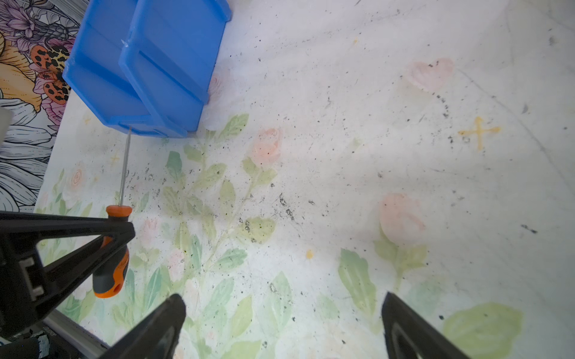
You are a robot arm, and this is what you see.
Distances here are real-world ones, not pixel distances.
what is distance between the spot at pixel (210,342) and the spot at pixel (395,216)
0.236 metres
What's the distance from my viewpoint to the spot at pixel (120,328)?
0.294 metres
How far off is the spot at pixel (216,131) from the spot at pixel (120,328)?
0.304 metres
